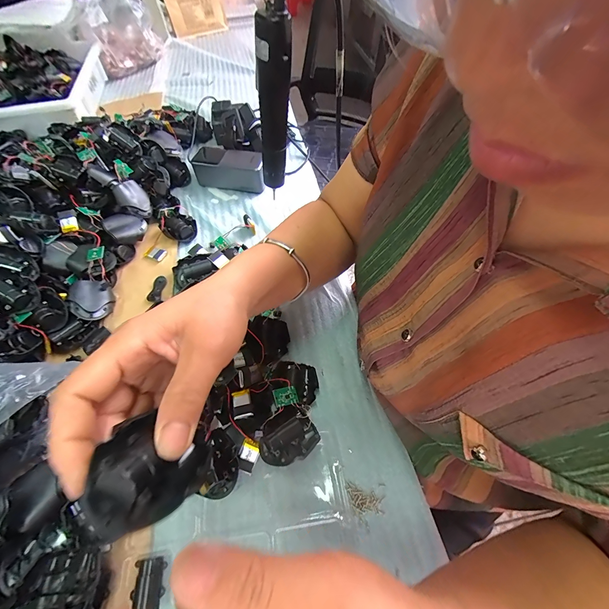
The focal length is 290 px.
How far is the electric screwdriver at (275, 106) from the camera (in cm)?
36.7
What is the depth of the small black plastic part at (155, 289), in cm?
42.5
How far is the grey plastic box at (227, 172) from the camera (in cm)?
53.4
